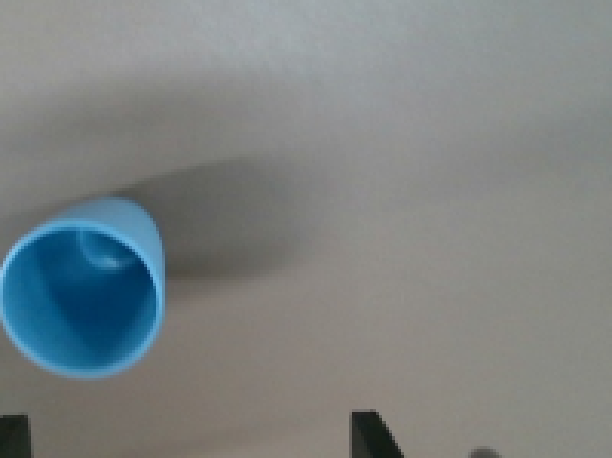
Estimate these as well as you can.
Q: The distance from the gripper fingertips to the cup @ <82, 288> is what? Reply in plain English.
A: That's about 19.3 centimeters.
